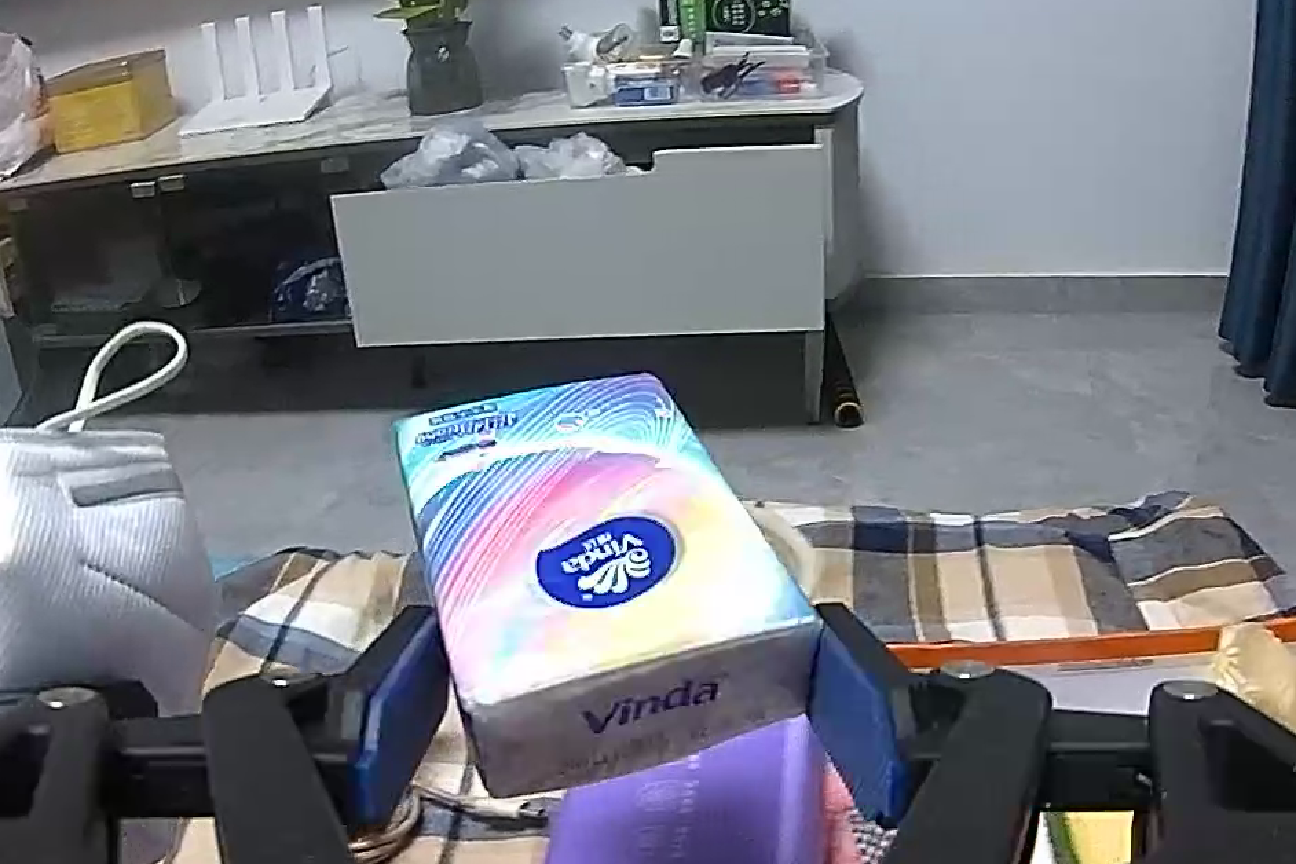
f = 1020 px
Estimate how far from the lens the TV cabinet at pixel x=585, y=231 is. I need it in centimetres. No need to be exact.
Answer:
~125 centimetres.
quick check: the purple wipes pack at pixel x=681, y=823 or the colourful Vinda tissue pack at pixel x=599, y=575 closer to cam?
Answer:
The colourful Vinda tissue pack.
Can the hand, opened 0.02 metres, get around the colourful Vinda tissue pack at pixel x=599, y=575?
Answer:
No.
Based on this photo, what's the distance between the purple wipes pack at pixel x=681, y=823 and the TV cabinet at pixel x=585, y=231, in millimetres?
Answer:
~1051 millimetres.
